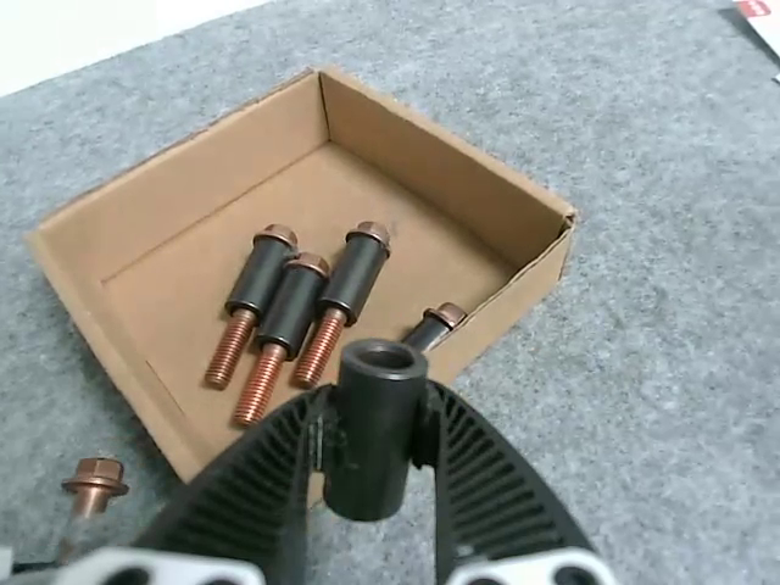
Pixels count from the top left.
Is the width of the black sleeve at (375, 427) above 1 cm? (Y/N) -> Y
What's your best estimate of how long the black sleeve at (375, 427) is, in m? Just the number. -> 0.040
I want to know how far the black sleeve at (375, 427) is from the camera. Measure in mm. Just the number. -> 115
